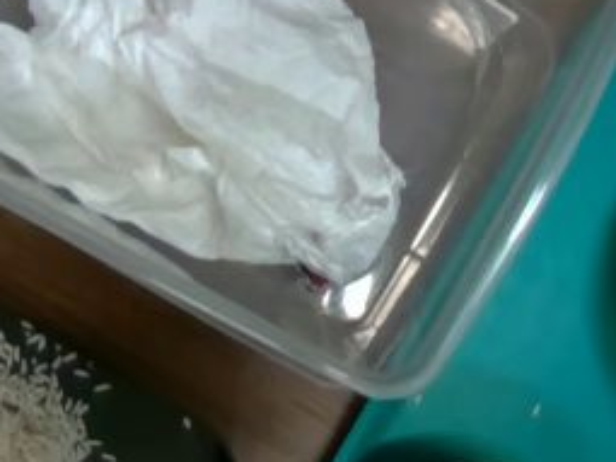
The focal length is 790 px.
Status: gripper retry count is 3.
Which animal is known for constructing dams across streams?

The beaver is known for constructing dams across streams.

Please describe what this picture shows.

A crumpled white tissue lies in a clear plastic container, with scattered rice grains on a dark surface at the lower left and a teal surface on the right.

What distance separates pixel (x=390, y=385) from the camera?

I'd say 24.7cm.

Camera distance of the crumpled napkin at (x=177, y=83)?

Roughly 29.4cm.

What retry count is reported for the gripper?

3 retries.

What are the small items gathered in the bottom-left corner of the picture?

They appear to be grains of white rice.

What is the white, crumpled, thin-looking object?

A crumpled paper tissue or napkin.

